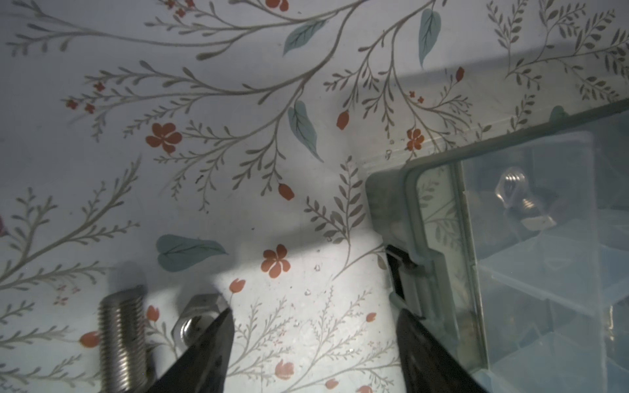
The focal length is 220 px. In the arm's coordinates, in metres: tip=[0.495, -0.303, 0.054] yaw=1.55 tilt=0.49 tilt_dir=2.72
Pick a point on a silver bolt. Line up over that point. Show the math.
Silver bolt: pixel (121, 340)
Going straight down, the gripper lands at: (300, 290)
Offset right in the image ≈ -0.082 m
Offset up in the image ≈ -0.008 m
Image right, in the arm's axes = (cos(yaw), sin(yaw)) = (cos(1.55), sin(1.55)) = (0.021, 1.000)
Image up, in the arm's axes = (-sin(yaw), cos(yaw)) = (-1.000, 0.021)
Move = offset right · image right + offset up · image up = -0.082 · (0.021, 1.000) + (-0.008) · (-1.000, 0.021) = (0.006, -0.082) m
New position = tip + move = (0.495, -0.303) + (0.006, -0.082) = (0.501, -0.385) m
Distance to move = √(0.006² + (-0.082)²) = 0.082 m
Lined up already (within 0.02 m)? 0.082 ≥ 0.02, so no
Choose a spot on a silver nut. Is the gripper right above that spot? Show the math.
Silver nut: pixel (194, 320)
Going straight down, the gripper lands at: (300, 290)
Offset right in the image ≈ -0.055 m
Offset up in the image ≈ -0.007 m
Image right, in the arm's axes = (cos(yaw), sin(yaw)) = (cos(1.55), sin(1.55)) = (0.021, 1.000)
Image up, in the arm's axes = (-sin(yaw), cos(yaw)) = (-1.000, 0.021)
Move = offset right · image right + offset up · image up = -0.055 · (0.021, 1.000) + (-0.007) · (-1.000, 0.021) = (0.006, -0.055) m
New position = tip + move = (0.495, -0.303) + (0.006, -0.055) = (0.501, -0.358) m
Distance to move = √(0.006² + (-0.055)²) = 0.055 m
Lined up (within 0.02 m)? 0.055 ≥ 0.02, so no
